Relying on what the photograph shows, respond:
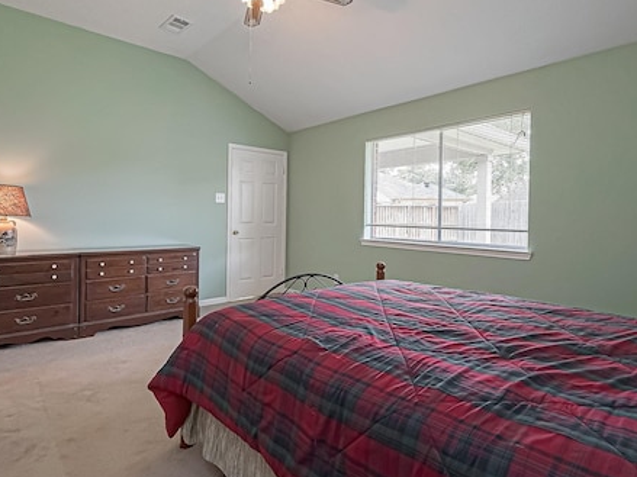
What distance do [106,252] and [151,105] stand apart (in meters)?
1.80

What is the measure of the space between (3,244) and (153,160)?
168 centimetres

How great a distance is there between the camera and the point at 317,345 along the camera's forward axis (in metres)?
1.49

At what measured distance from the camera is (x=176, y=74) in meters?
4.73

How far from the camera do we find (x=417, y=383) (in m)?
1.18

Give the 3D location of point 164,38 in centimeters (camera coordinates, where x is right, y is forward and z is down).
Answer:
(-167, 426, -218)

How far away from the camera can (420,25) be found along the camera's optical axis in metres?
3.18

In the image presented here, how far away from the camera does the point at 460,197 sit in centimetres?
398

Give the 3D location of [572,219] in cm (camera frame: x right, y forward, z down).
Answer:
(203, 314, -16)

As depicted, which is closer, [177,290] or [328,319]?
[328,319]

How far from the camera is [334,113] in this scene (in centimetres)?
493

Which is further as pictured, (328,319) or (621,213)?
(621,213)

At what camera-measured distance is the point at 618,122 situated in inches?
113

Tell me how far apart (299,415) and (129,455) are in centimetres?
124

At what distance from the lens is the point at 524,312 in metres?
1.98

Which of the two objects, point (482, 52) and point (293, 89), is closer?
point (482, 52)

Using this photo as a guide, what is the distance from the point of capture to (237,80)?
4873 mm

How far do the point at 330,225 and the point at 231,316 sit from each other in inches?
136

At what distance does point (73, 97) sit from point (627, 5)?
480cm

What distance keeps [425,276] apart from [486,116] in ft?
5.52

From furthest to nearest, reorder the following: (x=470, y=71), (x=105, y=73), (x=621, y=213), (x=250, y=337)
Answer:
(x=105, y=73), (x=470, y=71), (x=621, y=213), (x=250, y=337)

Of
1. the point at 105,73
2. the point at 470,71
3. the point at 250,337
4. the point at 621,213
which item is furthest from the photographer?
the point at 105,73

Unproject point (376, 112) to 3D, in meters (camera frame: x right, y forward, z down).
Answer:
(0.69, 4.60, -1.49)
